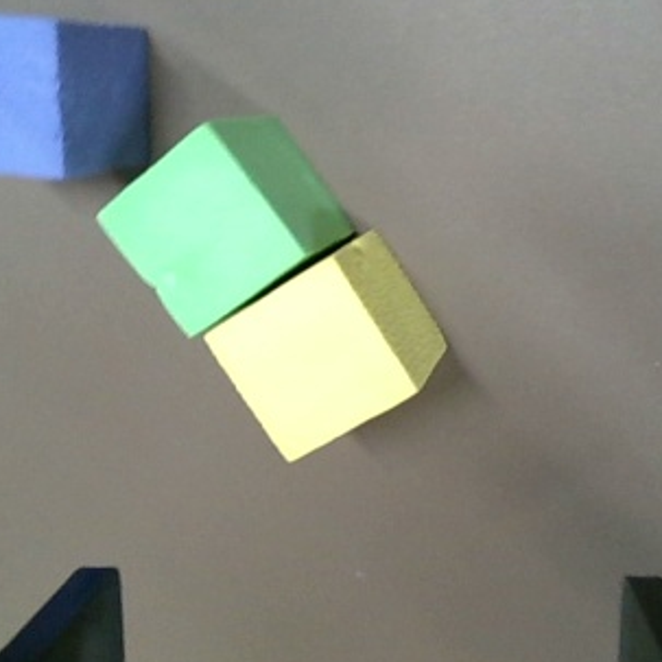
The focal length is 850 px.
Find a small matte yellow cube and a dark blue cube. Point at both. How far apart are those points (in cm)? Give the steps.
Small matte yellow cube: at (322, 344), depth ~ 31.2 cm
Dark blue cube: at (33, 92), depth ~ 31.2 cm
Difference in the image plane ~ 14.2 cm
Depth difference = 31.2 - 31.2 = 0.0 cm
Total distance = sqrt(difference in the image plane**2 + depth difference**2) = sqrt(14.2**2 + 0.0**2) = 14.2 cm
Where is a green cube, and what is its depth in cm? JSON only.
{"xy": [223, 221], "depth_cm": 30.8}
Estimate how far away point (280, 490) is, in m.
0.402
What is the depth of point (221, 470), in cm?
40.8
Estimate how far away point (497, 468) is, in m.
0.374
